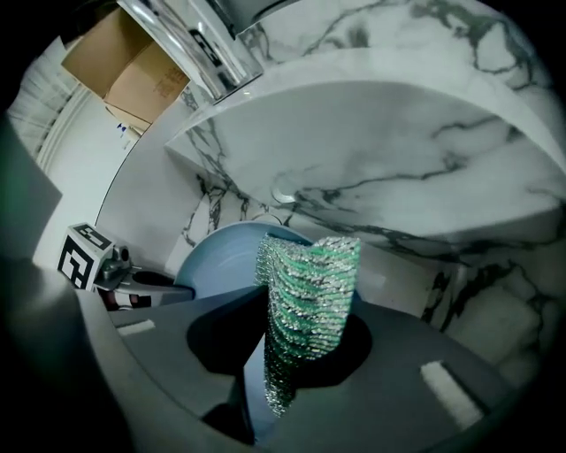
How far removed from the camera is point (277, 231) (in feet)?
0.441

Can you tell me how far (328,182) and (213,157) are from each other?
0.357 feet

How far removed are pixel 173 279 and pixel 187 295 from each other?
0.150ft

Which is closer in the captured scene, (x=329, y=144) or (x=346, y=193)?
(x=329, y=144)

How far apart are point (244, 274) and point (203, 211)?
0.566ft

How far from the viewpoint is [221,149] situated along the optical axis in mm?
90

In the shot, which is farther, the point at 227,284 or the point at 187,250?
the point at 187,250

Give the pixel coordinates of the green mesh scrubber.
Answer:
(310,291)

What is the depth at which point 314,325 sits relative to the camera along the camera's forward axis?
0.208ft

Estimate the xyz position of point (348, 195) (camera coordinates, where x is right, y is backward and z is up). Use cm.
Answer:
(3.4, -6.7, 1.4)

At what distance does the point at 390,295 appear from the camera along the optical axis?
9.3 centimetres

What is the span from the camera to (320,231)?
144 millimetres

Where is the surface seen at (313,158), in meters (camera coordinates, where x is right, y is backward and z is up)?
(0.013, -0.056, 0.028)

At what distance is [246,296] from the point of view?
0.077 m

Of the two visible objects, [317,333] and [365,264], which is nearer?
[317,333]

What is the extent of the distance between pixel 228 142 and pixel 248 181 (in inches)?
2.28

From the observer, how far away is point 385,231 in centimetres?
7.8

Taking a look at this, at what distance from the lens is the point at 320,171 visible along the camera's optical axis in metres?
0.061
